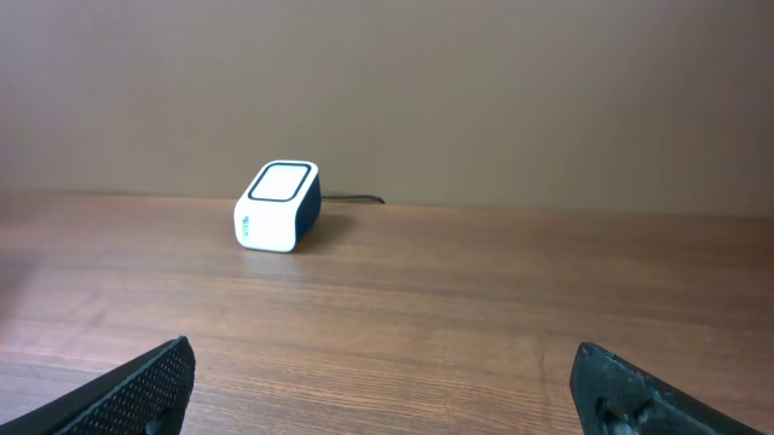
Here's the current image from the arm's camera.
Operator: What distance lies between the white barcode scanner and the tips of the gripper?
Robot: 431 mm
